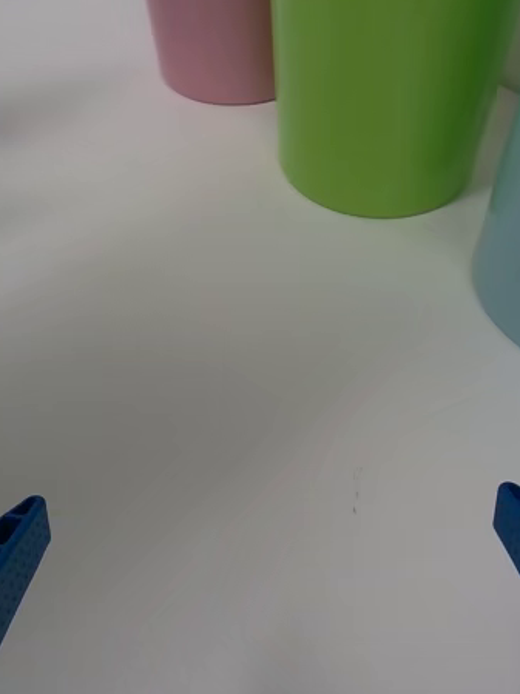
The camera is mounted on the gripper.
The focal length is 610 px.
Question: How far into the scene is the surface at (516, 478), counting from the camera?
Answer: 30.6 cm.

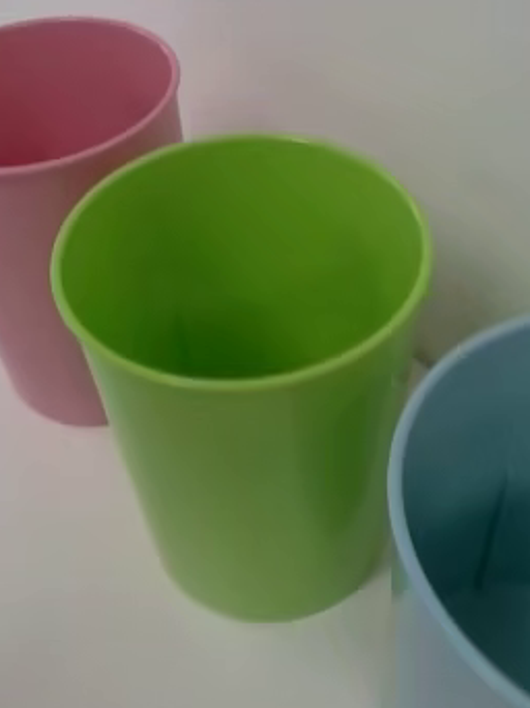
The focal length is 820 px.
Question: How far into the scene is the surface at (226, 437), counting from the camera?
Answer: 33.1 cm.

